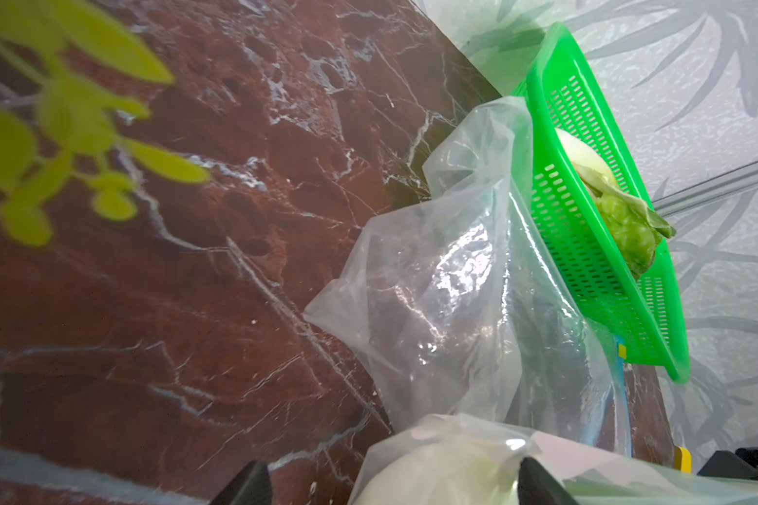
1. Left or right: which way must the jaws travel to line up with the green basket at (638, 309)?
right
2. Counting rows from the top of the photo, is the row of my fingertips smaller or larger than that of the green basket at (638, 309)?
larger
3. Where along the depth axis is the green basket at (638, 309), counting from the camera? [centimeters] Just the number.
31.3
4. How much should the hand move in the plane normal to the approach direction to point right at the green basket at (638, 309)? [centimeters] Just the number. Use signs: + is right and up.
(23.2, -6.9)
